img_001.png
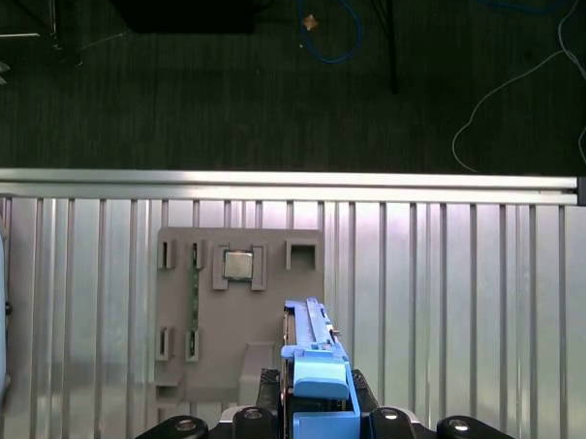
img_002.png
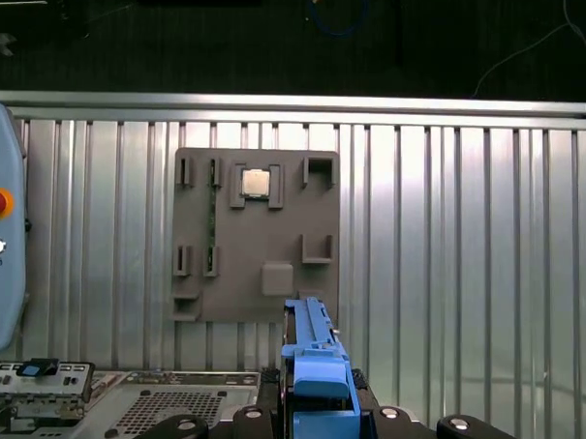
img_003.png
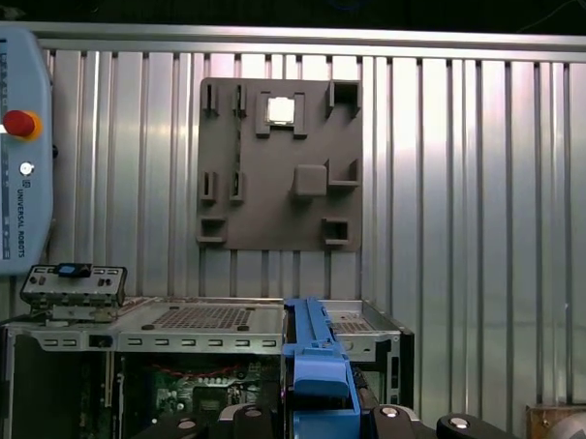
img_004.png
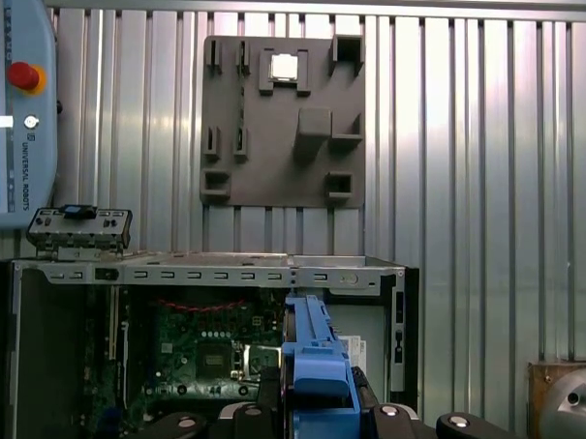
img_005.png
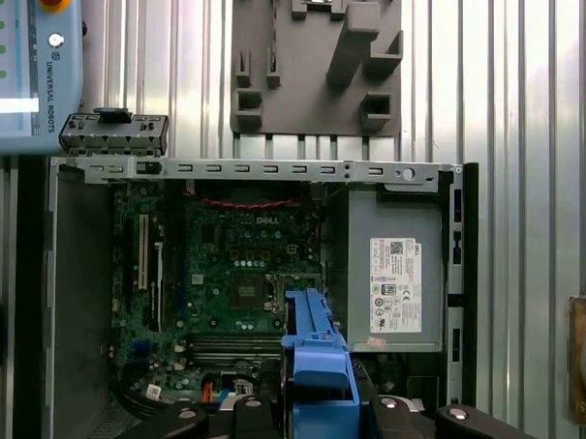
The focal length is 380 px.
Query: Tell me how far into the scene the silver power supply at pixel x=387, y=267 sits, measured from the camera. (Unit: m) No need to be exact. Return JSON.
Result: {"value_m": 0.31}
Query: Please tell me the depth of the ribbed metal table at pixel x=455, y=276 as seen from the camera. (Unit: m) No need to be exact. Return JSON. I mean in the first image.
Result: {"value_m": 0.50}
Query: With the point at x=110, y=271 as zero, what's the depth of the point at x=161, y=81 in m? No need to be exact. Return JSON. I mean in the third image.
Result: {"value_m": 0.13}
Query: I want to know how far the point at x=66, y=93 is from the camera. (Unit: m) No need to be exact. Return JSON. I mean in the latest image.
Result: {"value_m": 0.42}
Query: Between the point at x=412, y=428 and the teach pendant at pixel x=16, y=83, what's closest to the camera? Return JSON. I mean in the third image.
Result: {"value": "point at x=412, y=428"}
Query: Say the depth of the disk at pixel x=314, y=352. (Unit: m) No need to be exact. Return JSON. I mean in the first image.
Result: {"value_m": 0.13}
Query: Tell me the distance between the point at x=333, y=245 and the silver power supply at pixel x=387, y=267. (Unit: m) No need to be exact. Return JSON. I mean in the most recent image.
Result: {"value_m": 0.09}
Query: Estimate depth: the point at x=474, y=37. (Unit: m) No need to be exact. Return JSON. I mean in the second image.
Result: {"value_m": 1.38}
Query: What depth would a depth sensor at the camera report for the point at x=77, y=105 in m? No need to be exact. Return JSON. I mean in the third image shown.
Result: {"value_m": 0.49}
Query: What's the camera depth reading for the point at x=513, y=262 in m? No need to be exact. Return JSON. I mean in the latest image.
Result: {"value_m": 0.48}
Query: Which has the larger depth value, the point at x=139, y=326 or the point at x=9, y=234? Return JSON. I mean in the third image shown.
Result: {"value": "point at x=9, y=234"}
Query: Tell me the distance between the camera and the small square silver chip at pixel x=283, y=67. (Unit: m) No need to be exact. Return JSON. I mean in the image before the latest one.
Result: {"value_m": 0.48}
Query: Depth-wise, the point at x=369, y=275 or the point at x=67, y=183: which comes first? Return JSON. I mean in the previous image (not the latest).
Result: {"value": "point at x=369, y=275"}
